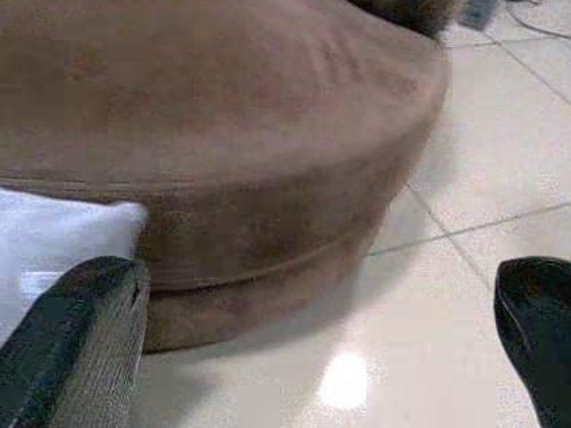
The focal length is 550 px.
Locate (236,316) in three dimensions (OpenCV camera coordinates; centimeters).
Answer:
(-5.8, 12.2, 64.1)

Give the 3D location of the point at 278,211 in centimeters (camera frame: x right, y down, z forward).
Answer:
(-0.7, -0.1, 50.3)

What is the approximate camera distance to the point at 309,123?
1.598 ft

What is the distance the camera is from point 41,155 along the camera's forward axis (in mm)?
419

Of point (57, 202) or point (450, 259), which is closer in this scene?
point (57, 202)

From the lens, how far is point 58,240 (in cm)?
37.9

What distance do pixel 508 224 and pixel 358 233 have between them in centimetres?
44.7

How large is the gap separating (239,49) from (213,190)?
14.1 cm

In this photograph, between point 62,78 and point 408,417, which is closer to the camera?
point 62,78

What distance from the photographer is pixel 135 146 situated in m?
0.433

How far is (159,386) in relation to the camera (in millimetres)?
672

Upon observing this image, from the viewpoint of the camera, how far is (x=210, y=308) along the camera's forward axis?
60.1 cm

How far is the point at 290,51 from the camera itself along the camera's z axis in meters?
0.522

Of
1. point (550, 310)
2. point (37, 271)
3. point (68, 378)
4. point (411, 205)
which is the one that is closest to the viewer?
point (68, 378)

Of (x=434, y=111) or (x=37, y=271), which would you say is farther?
(x=434, y=111)

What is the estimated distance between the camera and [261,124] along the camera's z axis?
469mm

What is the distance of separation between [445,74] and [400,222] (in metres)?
0.361

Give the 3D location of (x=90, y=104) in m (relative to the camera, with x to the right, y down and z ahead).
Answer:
(-0.156, -0.087, 0.439)

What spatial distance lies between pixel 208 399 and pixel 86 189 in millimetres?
355

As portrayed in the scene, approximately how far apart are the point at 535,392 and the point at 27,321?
3.10 inches

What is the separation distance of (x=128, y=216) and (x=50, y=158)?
0.086 meters

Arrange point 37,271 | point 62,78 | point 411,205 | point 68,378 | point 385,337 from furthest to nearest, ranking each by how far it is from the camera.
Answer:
point 411,205, point 385,337, point 62,78, point 37,271, point 68,378

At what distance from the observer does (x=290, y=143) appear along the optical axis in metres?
0.477
